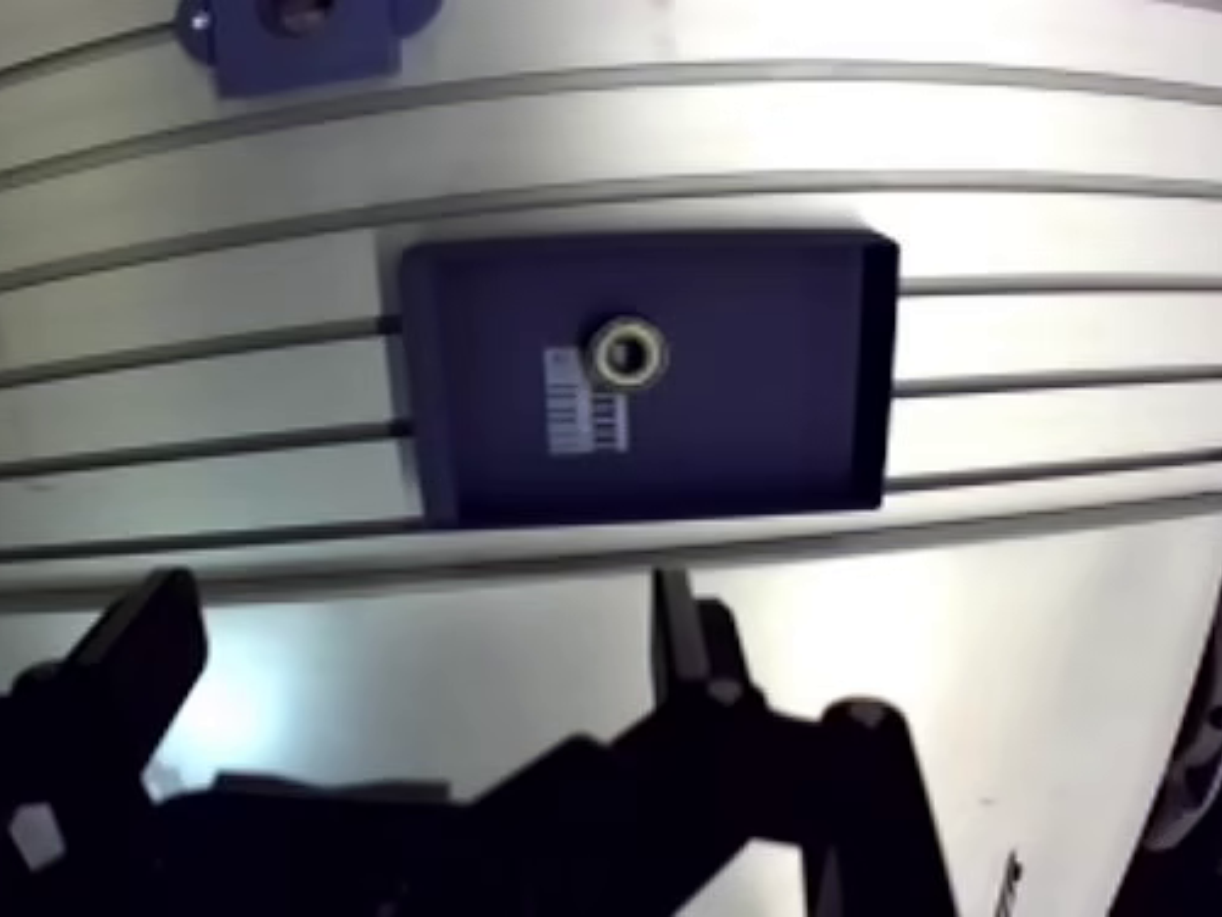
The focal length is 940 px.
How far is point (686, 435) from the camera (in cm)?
42.8
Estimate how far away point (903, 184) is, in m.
0.391
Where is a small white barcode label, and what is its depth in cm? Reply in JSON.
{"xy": [589, 430], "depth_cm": 42.5}
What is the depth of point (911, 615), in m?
0.467
